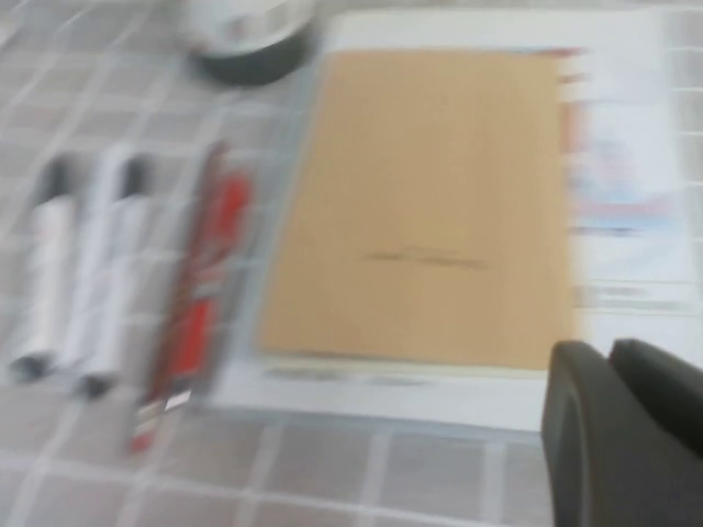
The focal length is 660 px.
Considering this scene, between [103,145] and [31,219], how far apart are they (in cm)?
6.7

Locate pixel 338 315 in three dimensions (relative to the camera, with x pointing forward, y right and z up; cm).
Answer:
(29.5, -0.2, -2.0)

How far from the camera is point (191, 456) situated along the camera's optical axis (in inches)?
11.44

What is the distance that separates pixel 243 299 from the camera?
0.336 m

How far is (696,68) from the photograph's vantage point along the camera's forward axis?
0.424 m

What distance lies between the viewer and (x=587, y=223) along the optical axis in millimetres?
338

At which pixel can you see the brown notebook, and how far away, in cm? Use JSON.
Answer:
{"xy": [423, 210], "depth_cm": 33.3}

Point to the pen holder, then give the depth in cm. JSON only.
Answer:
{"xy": [247, 45], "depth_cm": 42.5}

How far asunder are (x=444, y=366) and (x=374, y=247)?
0.067 meters

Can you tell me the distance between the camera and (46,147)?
0.425m

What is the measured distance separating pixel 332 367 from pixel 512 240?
108 millimetres

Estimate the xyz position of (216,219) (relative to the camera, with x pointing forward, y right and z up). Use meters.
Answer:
(0.364, -0.069, 0.028)

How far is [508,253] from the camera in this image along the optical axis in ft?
1.045

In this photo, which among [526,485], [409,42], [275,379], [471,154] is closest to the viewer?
[526,485]

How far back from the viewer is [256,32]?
0.421 meters

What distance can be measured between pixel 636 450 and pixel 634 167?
0.311 metres

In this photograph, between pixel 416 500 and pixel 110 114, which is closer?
pixel 416 500

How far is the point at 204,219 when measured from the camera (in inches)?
14.62

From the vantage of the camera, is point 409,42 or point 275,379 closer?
point 275,379
